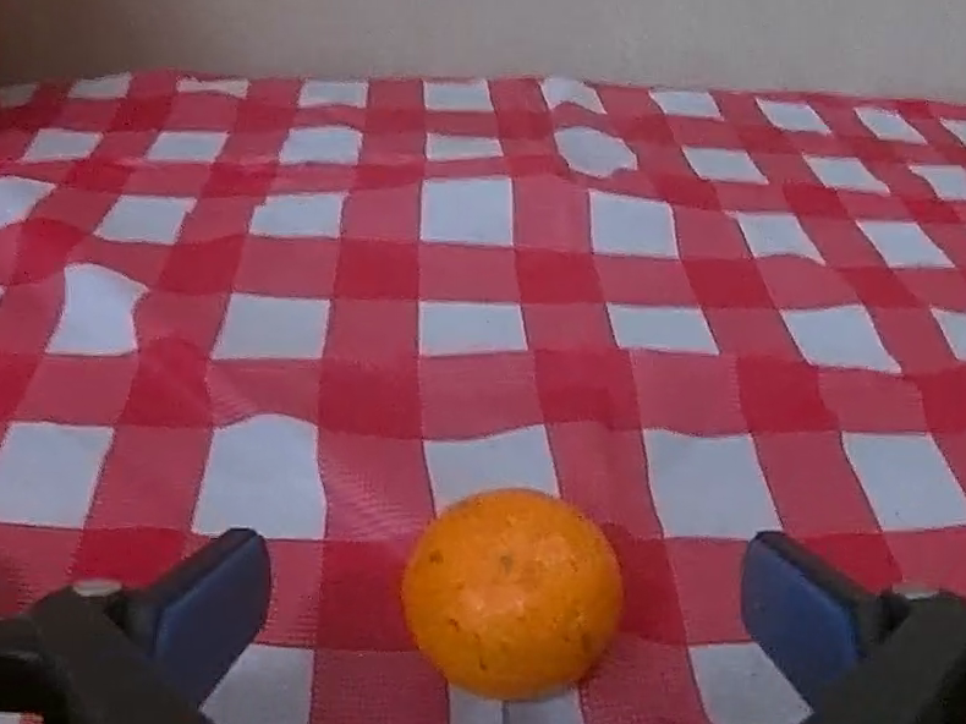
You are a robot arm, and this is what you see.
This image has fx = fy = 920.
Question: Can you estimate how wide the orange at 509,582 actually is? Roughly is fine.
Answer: about 4 centimetres

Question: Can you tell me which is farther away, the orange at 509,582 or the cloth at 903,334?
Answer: the cloth

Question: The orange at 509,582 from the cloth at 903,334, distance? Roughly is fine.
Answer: about 18 centimetres

